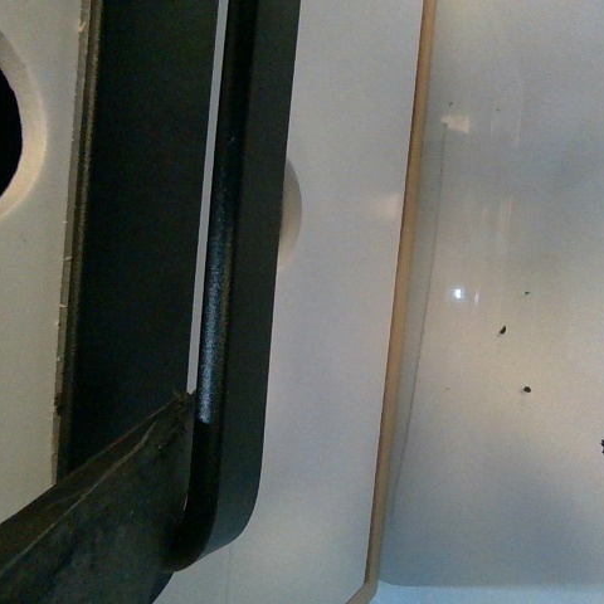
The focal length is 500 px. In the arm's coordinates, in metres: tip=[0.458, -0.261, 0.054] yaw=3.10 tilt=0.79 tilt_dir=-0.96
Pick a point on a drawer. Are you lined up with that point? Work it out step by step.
Drawer: at (25, 352)
Where the gripper would land if lowered vertically: (540, 380)
Offset right in the picture ≈ -0.052 m
Offset up in the picture ≈ 0.011 m
Picture right, in the arm's axes = (cos(yaw), sin(yaw)) = (cos(3.10), sin(3.10)) = (-0.999, 0.042)
Picture up, in the arm's axes = (-sin(yaw), cos(yaw)) = (-0.042, -0.999)
Move = offset right × picture right + offset up × picture up = -0.052 × (-0.999, 0.042) + 0.011 × (-0.042, -0.999) = (0.051, -0.013) m
Target = tip + move = (0.458, -0.261) + (0.051, -0.013) = (0.509, -0.274) m
Length of the move = √(0.051² + (-0.013)²) = 0.053 m
Lined up (within 0.02 m)? 0.053 ≥ 0.02, so no
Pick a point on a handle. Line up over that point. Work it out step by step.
Handle: at (253, 251)
Where the gripper would land if lowered vertically: (540, 380)
Offset right in the picture ≈ -0.019 m
Offset up in the picture ≈ 0.030 m
Picture right, in the arm's axes = (cos(yaw), sin(yaw)) = (cos(3.10), sin(3.10)) = (-0.999, 0.042)
Picture up, in the arm's axes = (-sin(yaw), cos(yaw)) = (-0.042, -0.999)
Move = offset right × picture right + offset up × picture up = -0.019 × (-0.999, 0.042) + 0.030 × (-0.042, -0.999) = (0.018, -0.031) m
Target = tip + move = (0.458, -0.261) + (0.018, -0.031) = (0.476, -0.292) m
Length of the move = √(0.018² + (-0.031)²) = 0.036 m
Lined up before the move (within 0.02 m)? 0.036 ≥ 0.02, so no
